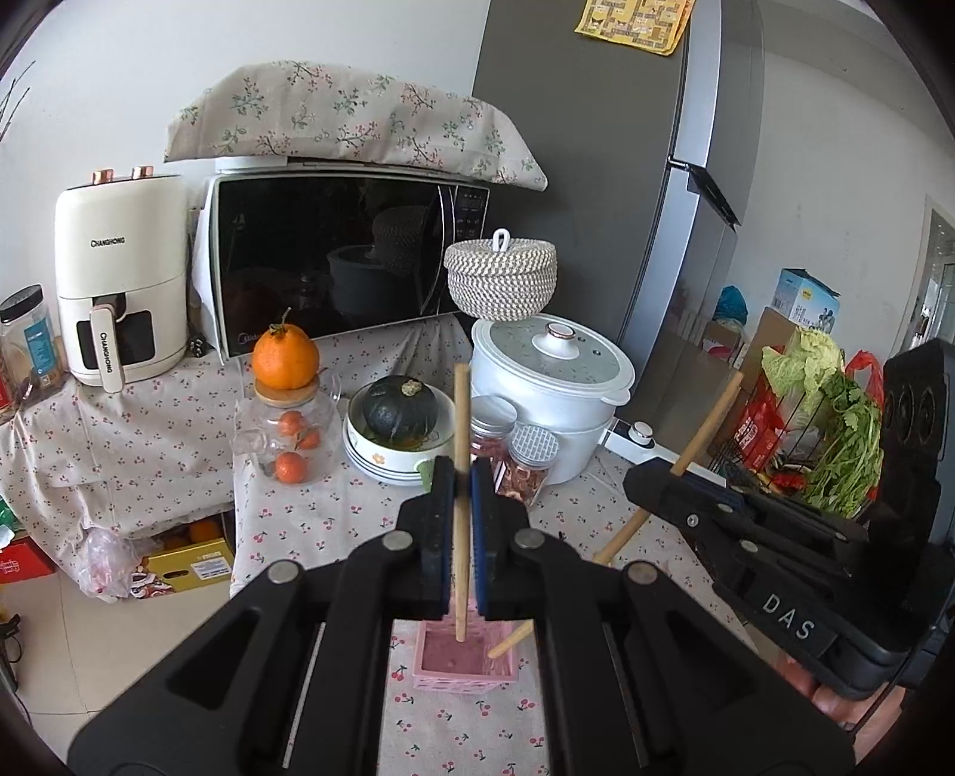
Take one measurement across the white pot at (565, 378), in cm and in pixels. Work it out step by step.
True size ≈ 20.9 cm
Edges: (503, 321), (601, 435)
Apparent size = sqrt((601 - 503)^2 + (435 - 321)^2) = 150 px
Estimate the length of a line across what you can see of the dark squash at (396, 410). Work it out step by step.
True size ≈ 9.8 cm
Edges: (363, 400), (436, 422)
Apparent size = sqrt((436 - 363)^2 + (422 - 400)^2) = 76 px
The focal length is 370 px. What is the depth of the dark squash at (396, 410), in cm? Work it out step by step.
Depth = focal length * true size / apparent size = 370 * 9.8 / 76 = 47.7 cm
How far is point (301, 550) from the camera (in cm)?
34.9
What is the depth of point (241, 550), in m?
0.33
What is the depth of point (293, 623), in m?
0.05
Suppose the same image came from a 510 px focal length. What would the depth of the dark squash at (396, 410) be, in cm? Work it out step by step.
Depth = focal length * true size / apparent size = 510 * 9.8 / 76 = 65.8 cm
